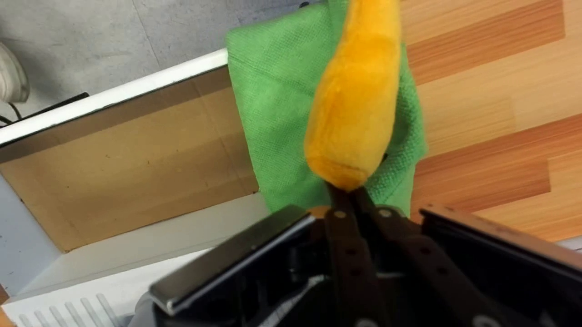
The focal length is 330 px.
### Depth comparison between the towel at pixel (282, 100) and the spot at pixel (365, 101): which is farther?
towel at pixel (282, 100)

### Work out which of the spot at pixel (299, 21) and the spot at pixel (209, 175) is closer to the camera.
spot at pixel (299, 21)

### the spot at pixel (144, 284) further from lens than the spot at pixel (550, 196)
Yes.

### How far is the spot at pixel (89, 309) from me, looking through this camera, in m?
0.362

